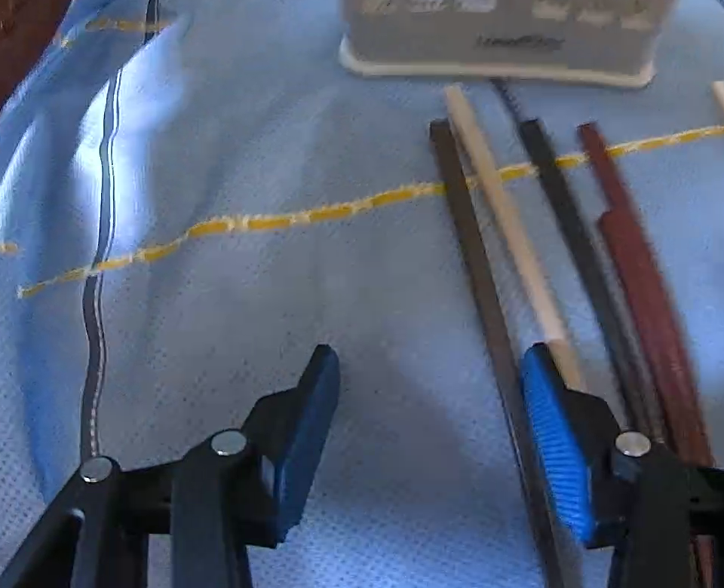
Question: Distance from camera: which is greater, the dark brown chopstick at <486, 284> or the spot at <116, 485>? Reply in plain English.
Answer: For the dark brown chopstick at <486, 284> versus the spot at <116, 485>, the deeper object is the dark brown chopstick at <486, 284>.

Question: At what distance from the camera does the spot at <559, 115> appear? Reply in plain English.
Answer: Along the camera's viewing axis, the spot at <559, 115> is 152 mm out.

Question: From the camera's point of view, which is nearer: the spot at <545, 90> or the spot at <487, 528>? Reply in plain English.
Answer: For the spot at <545, 90> versus the spot at <487, 528>, closer to the camera is the spot at <487, 528>.

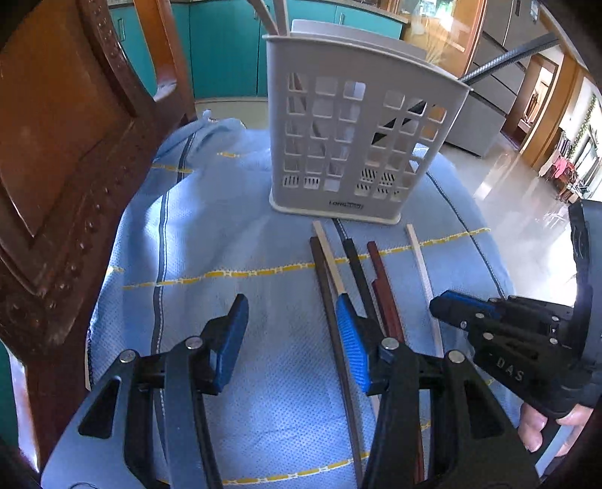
Question: Distance from camera: which is greater, the spot at <255, 56> or the white holder at <361, 143>? Reply in plain English.
Answer: For the spot at <255, 56> versus the white holder at <361, 143>, the deeper object is the spot at <255, 56>.

Question: At what distance from the camera does the spot at <467, 219> appear? Reply in plain English.
Answer: Along the camera's viewing axis, the spot at <467, 219> is 230 mm out.

